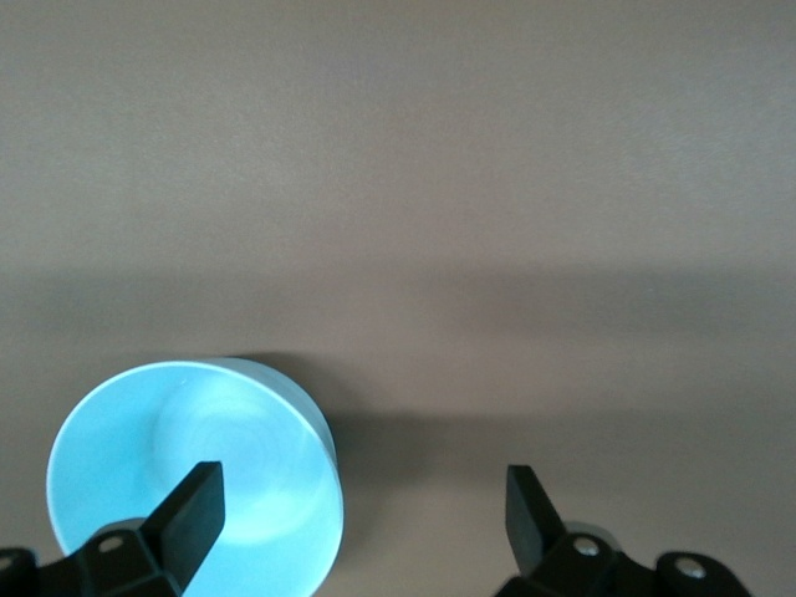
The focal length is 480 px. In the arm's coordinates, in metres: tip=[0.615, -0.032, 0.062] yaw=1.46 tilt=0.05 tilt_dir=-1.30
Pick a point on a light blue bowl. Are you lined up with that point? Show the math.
Light blue bowl: pixel (162, 417)
Going straight down, the gripper lands at: (383, 411)
Gap right in the image ≈ -0.105 m
Gap up in the image ≈ -0.003 m
Image right, in the arm's axes = (cos(yaw), sin(yaw)) = (cos(1.46), sin(1.46)) = (0.111, 0.994)
Image up, in the arm's axes = (-sin(yaw), cos(yaw)) = (-0.994, 0.111)
Move = gap right * image right + gap up * image up = -0.105 * (0.111, 0.994) + (-0.003) * (-0.994, 0.111) = (-0.009, -0.105) m
Target = tip + move = (0.615, -0.032) + (-0.009, -0.105) = (0.606, -0.137) m
Distance to move = sqrt((-0.009)^2 + (-0.105)^2) = 0.105 m
Lined up (within 0.02 m)? 0.105 >= 0.02, so no
